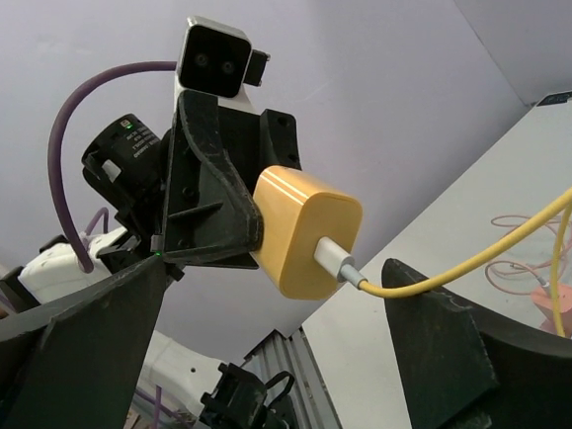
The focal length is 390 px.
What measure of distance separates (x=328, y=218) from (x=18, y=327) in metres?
0.10

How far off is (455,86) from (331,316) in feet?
1.84

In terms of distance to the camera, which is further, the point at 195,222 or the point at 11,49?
the point at 11,49

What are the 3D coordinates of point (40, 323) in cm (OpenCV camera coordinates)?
(-5.4, 2.4, 8.3)

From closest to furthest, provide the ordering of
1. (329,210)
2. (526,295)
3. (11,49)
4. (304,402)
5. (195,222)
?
(329,210), (195,222), (526,295), (304,402), (11,49)

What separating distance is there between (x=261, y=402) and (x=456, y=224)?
44.3 centimetres

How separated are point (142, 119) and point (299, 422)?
1.899 feet

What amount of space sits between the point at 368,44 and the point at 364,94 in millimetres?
98

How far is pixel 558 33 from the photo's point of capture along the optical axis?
26.89 inches

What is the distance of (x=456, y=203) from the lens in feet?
2.42

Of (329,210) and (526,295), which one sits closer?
(329,210)

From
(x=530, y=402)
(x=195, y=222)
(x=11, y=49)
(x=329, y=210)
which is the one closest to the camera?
(x=530, y=402)

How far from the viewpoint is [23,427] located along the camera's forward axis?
71 millimetres

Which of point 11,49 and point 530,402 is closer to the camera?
point 530,402

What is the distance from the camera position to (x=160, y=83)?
703 mm

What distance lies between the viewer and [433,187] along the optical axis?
2.821 feet

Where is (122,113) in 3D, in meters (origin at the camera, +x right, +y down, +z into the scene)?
(-0.295, -0.182, 0.700)

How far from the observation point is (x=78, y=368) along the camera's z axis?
89mm

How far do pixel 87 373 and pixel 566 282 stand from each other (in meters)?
0.50

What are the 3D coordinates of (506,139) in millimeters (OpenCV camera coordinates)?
(449, -152, 784)

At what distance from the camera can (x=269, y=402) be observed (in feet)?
2.16

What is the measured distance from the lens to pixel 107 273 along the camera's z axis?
36.8 cm

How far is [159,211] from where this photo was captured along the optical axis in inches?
12.48
